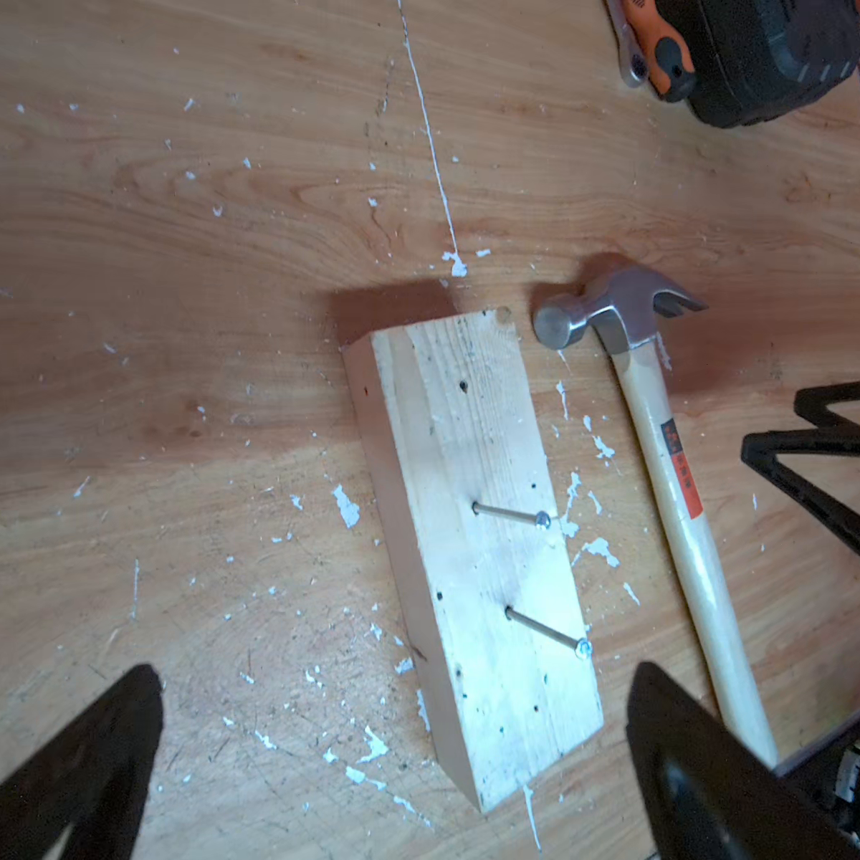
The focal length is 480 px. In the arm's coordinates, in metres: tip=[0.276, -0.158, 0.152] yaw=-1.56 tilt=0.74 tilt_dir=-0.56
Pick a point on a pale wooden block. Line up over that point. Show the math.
Pale wooden block: at (440, 380)
Going straight down, the gripper lands at: (260, 575)
Error right in the image ≈ 0.069 m
Error up in the image ≈ 0.081 m
Image right, in the arm's axes = (cos(yaw), sin(yaw)) = (cos(-1.56), sin(-1.56)) = (0.011, -1.000)
Image up, in the arm's axes = (-sin(yaw), cos(yaw)) = (1.000, 0.011)
Move = error right × image right + error up × image up = 0.069 × (0.011, -1.000) + 0.081 × (1.000, 0.011) = (0.082, -0.068) m
Target = tip + move = (0.276, -0.158) + (0.082, -0.068) = (0.358, -0.226) m
Distance to move = √(0.082² + (-0.068)²) = 0.107 m
Already lined up (within 0.02 m)? 0.107 ≥ 0.02, so no
